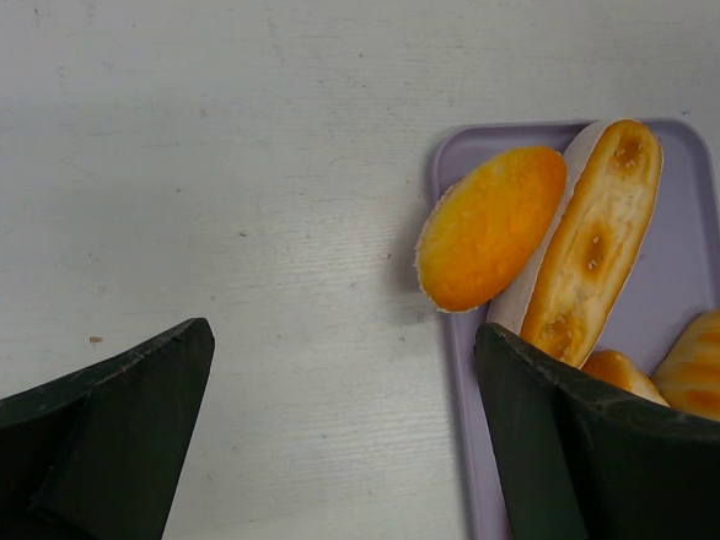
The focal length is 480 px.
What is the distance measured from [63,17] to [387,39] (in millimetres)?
203

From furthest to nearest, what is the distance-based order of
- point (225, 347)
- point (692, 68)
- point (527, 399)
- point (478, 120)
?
point (692, 68), point (478, 120), point (225, 347), point (527, 399)

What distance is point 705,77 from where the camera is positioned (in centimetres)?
38.3

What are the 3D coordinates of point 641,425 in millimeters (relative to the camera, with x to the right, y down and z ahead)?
(41, 23, 69)

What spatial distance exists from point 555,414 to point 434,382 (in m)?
0.23

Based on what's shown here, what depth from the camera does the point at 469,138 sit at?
33.4 centimetres

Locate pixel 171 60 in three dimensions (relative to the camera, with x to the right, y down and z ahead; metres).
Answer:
(-0.118, -0.131, 0.301)

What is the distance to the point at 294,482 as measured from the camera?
294mm

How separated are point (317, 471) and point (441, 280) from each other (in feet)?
0.47

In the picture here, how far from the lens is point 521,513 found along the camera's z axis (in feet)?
0.35

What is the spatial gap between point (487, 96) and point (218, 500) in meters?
0.32

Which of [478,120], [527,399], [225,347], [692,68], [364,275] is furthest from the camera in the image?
[692,68]

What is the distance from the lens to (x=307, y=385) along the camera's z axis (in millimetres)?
300

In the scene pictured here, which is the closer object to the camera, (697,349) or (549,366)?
(549,366)

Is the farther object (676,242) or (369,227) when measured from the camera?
(676,242)

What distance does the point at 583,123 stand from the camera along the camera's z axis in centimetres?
34.5

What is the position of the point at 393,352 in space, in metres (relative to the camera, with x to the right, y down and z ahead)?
(0.022, 0.054, 0.313)

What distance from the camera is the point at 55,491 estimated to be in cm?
7.4

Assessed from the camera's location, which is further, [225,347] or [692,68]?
[692,68]

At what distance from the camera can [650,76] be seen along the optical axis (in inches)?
14.67

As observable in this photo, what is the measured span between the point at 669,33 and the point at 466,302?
29.9cm

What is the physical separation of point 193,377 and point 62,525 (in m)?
0.06

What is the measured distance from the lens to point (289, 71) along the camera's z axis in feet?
1.04
